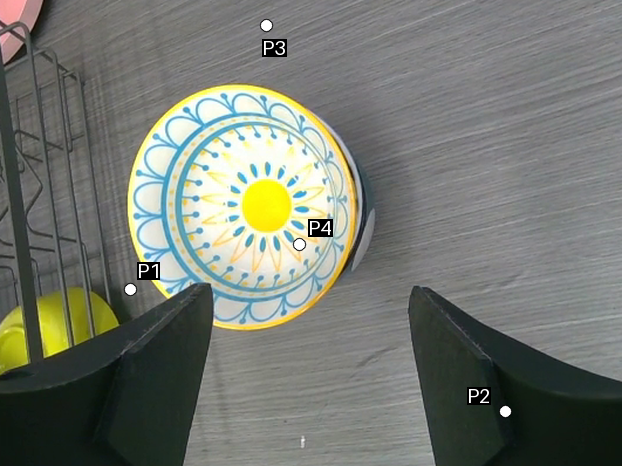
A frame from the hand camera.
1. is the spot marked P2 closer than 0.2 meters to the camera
Yes
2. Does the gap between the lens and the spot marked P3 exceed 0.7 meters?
No
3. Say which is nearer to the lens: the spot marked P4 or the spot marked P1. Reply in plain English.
Comparing how far the spot marked P4 and the spot marked P1 are from the camera, the nearer is the spot marked P4.
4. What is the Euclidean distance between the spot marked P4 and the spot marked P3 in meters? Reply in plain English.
The distance separating the spot marked P4 and the spot marked P3 is roughly 0.202 meters.
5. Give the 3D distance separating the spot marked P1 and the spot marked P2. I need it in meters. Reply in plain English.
Straight-line distance, the spot marked P1 to the spot marked P2: 0.373 meters.
